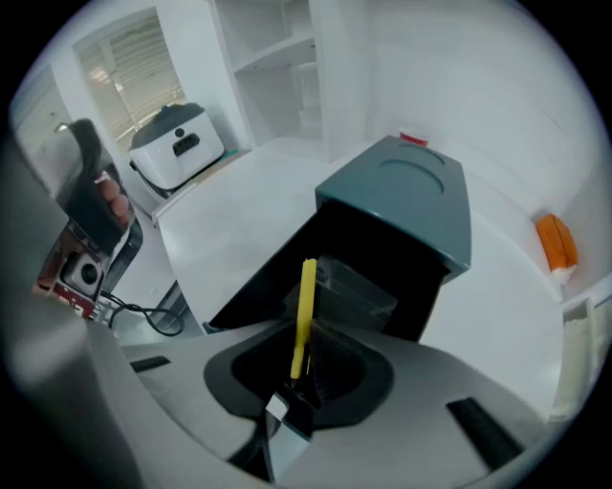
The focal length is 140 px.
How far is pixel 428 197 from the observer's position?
113 mm

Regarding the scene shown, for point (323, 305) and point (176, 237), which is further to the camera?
point (176, 237)

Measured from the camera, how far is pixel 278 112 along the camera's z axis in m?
0.37

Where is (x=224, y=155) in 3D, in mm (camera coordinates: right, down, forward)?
(-563, -612, 821)

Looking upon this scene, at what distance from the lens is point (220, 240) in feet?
0.68

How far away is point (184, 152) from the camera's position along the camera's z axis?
601 mm

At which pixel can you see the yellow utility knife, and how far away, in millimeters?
(303,315), 105 millimeters

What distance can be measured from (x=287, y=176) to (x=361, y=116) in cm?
26.3

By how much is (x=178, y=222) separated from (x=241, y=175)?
0.18 m

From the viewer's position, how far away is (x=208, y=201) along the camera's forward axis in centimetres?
27.5

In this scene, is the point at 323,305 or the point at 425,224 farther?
the point at 323,305

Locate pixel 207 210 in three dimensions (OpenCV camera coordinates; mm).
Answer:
(-200, -68, 257)

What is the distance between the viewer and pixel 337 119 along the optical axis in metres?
0.23

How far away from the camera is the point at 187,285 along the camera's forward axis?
0.17 meters

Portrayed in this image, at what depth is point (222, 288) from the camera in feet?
0.53

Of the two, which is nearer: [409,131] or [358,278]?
[358,278]

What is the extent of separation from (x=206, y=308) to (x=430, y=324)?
0.856 ft

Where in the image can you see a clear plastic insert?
(354, 292)

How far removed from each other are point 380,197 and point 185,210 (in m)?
0.38
